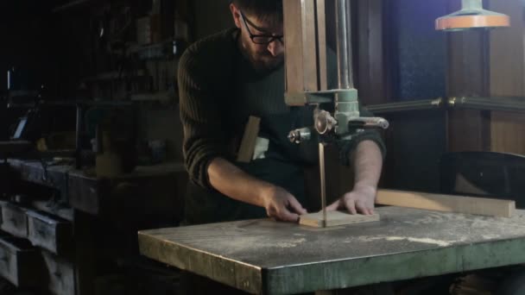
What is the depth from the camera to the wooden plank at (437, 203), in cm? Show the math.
Edges: (376, 197), (515, 209)
True span across the line of sight ≈ 35.7 cm
Apparent span = √((515 - 376)² + (209 - 197)²) = 140 px
Focal length ≈ 760 px
Depth = focal length × true span / apparent span = 760 × 35.7 / 140 = 193.8 cm
